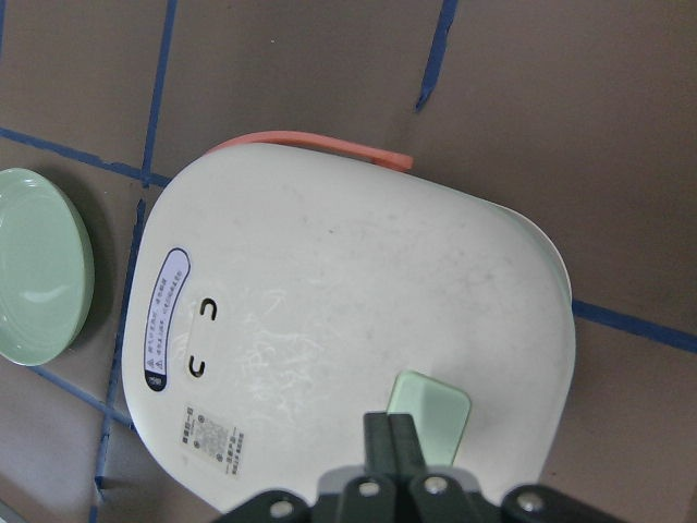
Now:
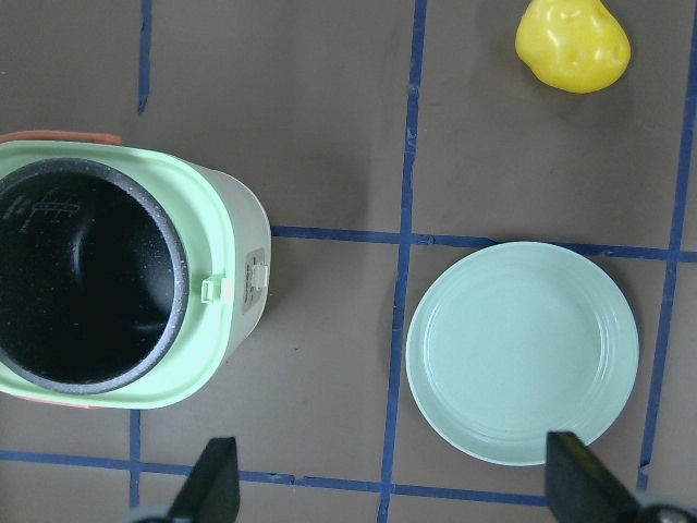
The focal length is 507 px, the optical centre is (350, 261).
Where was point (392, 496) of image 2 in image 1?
out of view
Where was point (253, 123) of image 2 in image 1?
[574, 146]
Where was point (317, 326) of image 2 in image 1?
[596, 454]
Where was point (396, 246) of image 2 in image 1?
out of view
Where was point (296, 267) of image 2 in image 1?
[587, 364]
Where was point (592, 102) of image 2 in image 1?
out of view
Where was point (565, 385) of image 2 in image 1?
out of view
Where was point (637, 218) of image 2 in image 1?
out of view
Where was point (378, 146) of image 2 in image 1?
out of view
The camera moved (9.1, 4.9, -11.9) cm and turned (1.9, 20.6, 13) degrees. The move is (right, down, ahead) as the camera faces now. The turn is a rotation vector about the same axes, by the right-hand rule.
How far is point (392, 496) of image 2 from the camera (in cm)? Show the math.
Same point in image 1: out of view, so can't triangulate
Depth by eye: about 49.0 cm
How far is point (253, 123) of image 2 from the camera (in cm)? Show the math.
Same point in image 1: (574, 146)
Lens distortion: small
Without the rotation = (574, 146) rotated by (-1.9, -20.6, -13) degrees = (353, 148)
Disparity in x = 353 - 253 = 100 px
Pixels from centre = 353 - 350 = 3 px
Depth = (focal length * move right - pixels from centre * move ahead) / disparity = (507 * 9.1 - 3 * (-11.9)) / 100 = (4613.7 - (-35.7)) / 100 = 4649.4 / 100 = 46.5 cm
